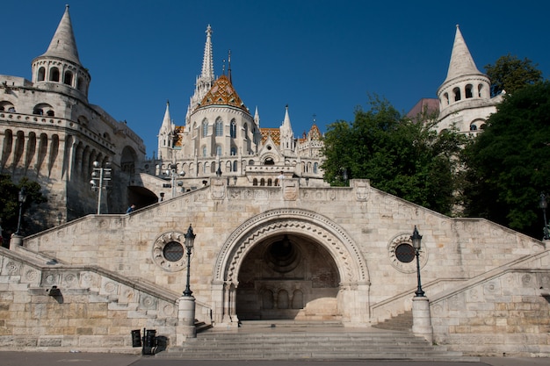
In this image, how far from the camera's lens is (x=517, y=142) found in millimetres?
22547

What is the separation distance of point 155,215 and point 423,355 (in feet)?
35.9

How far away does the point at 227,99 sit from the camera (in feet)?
235

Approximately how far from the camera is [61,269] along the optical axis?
1321 cm

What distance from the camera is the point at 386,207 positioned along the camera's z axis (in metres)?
18.0

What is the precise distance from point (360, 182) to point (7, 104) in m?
34.0

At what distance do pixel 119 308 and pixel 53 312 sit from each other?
1.91 m

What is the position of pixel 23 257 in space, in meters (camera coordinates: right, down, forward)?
(-7.86, 2.33, 13.59)

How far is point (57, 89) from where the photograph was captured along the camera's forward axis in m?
40.1

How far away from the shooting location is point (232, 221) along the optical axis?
687 inches

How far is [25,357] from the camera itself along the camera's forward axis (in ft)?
37.5

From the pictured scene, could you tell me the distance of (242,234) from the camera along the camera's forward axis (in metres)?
17.2

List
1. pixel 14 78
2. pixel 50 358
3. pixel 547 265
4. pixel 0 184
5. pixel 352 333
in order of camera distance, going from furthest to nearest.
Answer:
1. pixel 14 78
2. pixel 0 184
3. pixel 547 265
4. pixel 352 333
5. pixel 50 358

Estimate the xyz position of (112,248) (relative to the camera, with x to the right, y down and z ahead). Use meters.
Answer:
(-6.31, 2.56, 16.95)

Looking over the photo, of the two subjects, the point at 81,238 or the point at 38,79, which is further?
the point at 38,79

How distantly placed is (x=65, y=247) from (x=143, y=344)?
6646 millimetres

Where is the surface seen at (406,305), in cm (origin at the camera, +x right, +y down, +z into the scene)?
(500, 469, 1659)

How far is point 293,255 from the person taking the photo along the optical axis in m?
19.6

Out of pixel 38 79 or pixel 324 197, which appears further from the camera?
pixel 38 79

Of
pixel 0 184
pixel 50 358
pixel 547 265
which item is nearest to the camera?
pixel 50 358

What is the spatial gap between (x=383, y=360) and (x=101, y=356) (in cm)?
769

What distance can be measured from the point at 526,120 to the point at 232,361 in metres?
20.2
